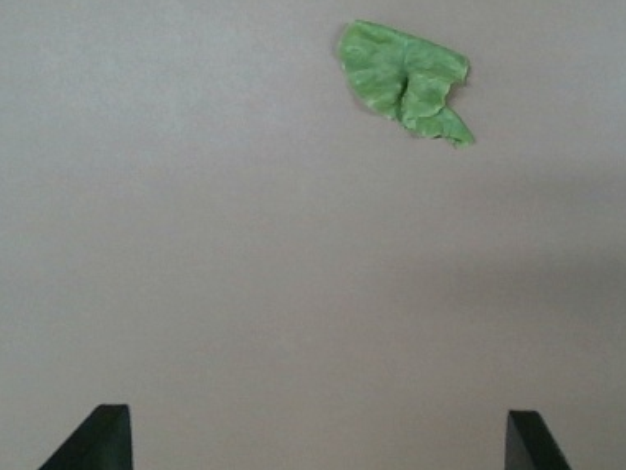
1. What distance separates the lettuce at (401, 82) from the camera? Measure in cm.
56.7 cm
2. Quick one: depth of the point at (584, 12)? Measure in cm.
54.6 cm
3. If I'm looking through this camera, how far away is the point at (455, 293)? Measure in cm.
60.4 cm
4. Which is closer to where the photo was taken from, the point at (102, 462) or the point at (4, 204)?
the point at (102, 462)
